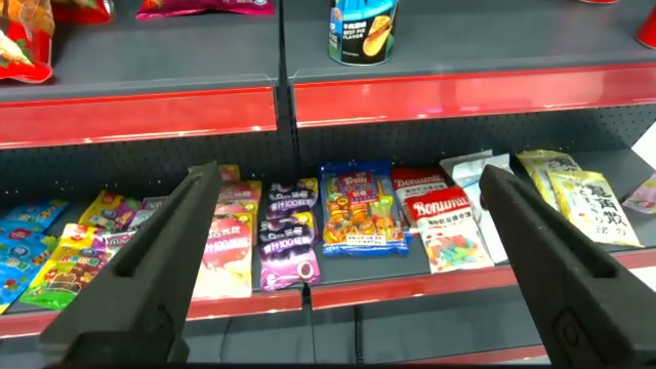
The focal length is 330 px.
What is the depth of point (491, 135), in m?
0.798
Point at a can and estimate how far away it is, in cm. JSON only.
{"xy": [363, 18], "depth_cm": 29.0}
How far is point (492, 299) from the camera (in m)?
1.025
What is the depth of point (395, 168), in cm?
81.3
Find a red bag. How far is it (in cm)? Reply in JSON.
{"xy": [31, 34], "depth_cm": 31.1}
